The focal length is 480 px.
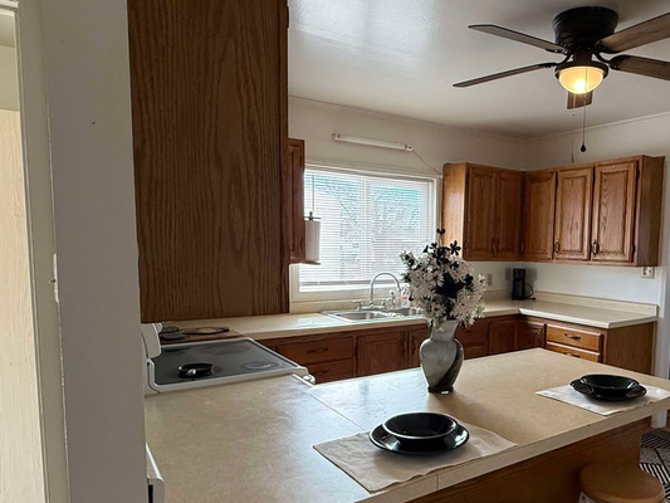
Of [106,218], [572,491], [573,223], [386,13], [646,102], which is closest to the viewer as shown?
[106,218]

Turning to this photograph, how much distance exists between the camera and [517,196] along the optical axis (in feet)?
14.6

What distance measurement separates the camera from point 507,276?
186 inches

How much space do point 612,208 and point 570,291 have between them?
3.34ft

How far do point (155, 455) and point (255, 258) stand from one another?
1.99ft

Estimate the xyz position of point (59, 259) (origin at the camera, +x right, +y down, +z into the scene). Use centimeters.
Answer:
(-44, 2, 97)

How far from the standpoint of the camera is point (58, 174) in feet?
3.18

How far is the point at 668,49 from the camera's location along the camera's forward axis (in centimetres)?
228

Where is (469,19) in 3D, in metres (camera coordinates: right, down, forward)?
(0.64, -1.05, 2.23)

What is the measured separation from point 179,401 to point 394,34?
1937mm

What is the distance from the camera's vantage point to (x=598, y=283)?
3.96 meters

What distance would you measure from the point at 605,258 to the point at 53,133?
3.77 metres

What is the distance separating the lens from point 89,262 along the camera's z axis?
38.8 inches

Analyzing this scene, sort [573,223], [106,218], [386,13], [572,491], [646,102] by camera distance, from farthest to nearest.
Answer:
[573,223], [646,102], [386,13], [572,491], [106,218]

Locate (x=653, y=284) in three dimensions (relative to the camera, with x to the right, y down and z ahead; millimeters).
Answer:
(2642, 271, 3500)

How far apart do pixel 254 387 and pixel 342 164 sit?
252 cm

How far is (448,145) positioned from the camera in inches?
178

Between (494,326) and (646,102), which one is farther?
(494,326)

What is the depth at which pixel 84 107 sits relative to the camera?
0.98 metres

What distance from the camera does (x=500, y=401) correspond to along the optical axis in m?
1.59

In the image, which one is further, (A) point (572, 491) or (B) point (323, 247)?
(B) point (323, 247)

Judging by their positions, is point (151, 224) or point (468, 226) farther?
point (468, 226)

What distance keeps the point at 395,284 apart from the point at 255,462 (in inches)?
125
